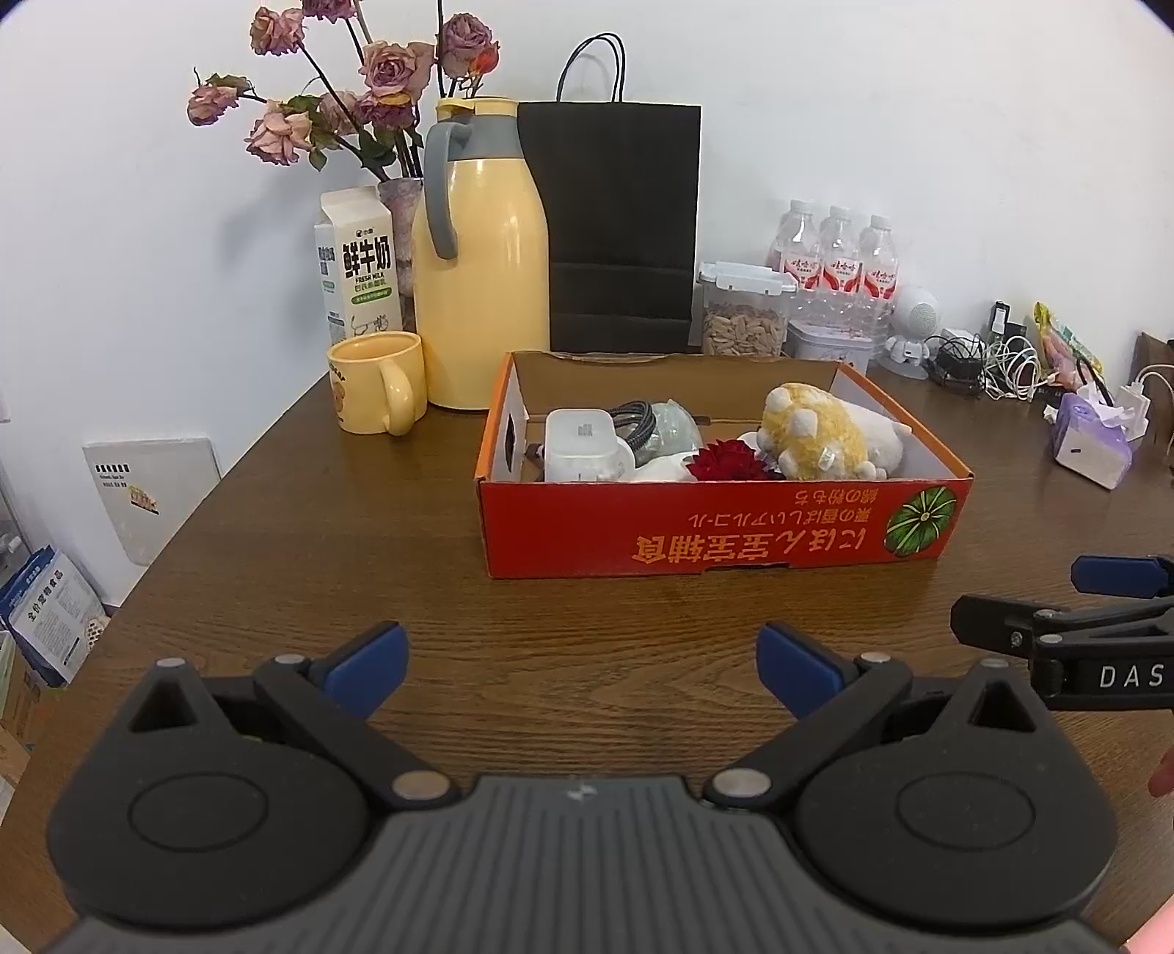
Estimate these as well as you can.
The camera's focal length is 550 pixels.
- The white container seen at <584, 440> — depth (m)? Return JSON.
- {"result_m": 0.313}
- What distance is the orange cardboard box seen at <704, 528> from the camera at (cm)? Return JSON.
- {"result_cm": 31.5}
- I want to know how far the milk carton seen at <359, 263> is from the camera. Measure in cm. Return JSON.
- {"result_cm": 53.4}
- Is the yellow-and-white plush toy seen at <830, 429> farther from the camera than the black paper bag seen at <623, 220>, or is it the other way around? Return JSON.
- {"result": "black paper bag"}
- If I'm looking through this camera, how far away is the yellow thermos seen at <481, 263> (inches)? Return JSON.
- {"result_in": 18.4}
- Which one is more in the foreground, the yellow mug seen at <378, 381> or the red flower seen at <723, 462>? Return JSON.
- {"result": "red flower"}
